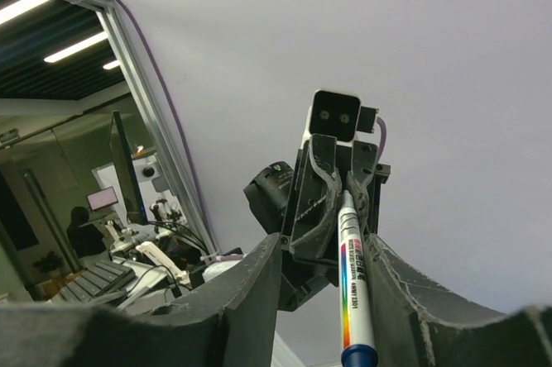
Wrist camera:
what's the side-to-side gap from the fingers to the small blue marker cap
1.0 centimetres to the right
